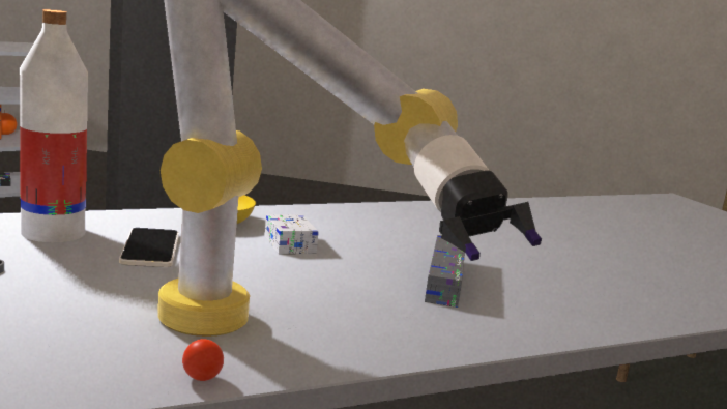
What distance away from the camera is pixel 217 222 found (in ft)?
2.942

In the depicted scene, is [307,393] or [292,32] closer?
[307,393]

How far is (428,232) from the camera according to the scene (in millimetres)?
1397

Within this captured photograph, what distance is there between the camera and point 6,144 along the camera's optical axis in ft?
8.408

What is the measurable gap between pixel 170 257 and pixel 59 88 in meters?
0.266

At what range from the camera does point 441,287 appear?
1077mm

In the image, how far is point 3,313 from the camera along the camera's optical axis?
35.70 inches

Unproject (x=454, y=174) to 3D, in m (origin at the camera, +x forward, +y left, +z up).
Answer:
(0.866, -0.094, 0.031)

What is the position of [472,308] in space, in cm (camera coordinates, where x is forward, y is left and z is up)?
(108.6, -14.2, -13.5)

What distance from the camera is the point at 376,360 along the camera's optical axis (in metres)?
0.902

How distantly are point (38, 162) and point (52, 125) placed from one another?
0.054 meters

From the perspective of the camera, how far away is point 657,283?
1.274 metres

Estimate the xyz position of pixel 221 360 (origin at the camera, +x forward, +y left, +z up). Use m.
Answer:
(0.804, 0.139, -0.153)

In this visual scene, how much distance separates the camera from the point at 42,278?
3.334ft

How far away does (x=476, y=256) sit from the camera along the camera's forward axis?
2.659 feet

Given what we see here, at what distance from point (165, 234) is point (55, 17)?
0.334 m

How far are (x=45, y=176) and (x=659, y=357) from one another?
2.764ft

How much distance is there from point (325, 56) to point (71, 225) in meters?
0.483

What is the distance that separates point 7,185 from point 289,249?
176.6 cm
